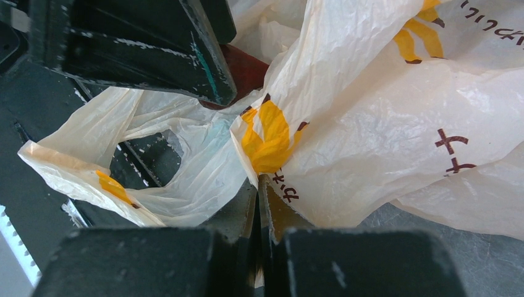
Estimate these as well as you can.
Q1. Quick check: fingertips to the plastic bag at [401, 117], along the approach axis, how far?
A1. approximately 12 mm

Q2. Test item: indicate whether the plastic bag at [401, 117] is located left or right of the gripper.
A2. right

